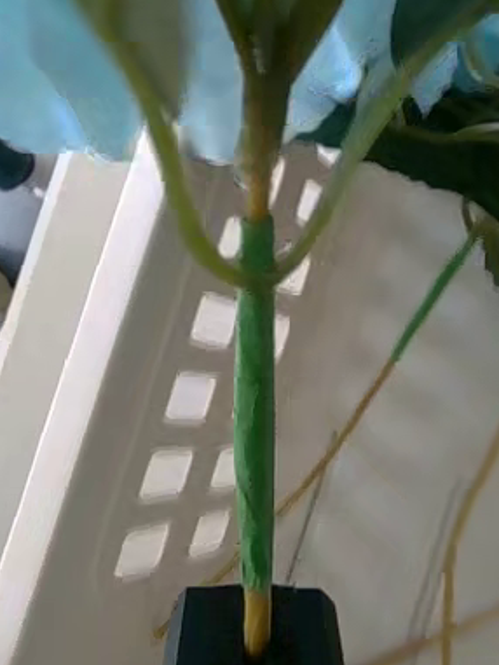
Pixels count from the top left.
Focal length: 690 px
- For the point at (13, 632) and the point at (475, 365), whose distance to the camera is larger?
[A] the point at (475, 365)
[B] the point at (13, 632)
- A
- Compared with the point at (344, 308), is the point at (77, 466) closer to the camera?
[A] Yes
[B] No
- A
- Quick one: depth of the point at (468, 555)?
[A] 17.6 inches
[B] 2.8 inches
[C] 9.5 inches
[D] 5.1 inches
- C
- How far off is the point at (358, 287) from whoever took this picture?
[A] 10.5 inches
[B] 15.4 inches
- A
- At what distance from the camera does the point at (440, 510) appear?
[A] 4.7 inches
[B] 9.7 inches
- B
